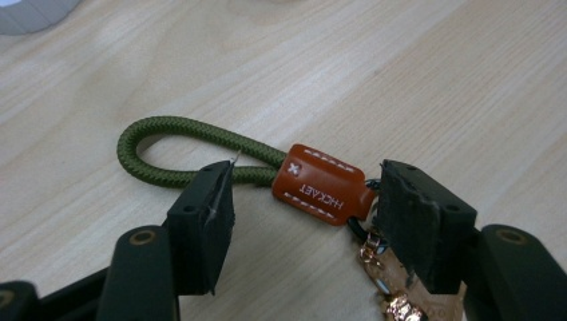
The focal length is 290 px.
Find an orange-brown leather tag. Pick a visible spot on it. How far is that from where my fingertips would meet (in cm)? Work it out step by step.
Where the fingertips would meet: at (308, 179), depth ≈ 11.4 cm
Orange-brown leather tag: at (318, 183), depth ≈ 11.0 cm
Forward = object depth - fingertip depth = 11.0 - 11.4 = -0.4 cm
Right of the fingertips ≈ 0.4 cm
Down from the fingertips ≈ 0.1 cm
Straight-line distance = sqrt(forward^2 + right^2 + down^2) = sqrt((-0.4)^2 + 0.4^2 + 0.1^2) = 0.6 cm
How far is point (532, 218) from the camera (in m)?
0.125
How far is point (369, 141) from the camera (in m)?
0.129
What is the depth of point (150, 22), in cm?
13.5
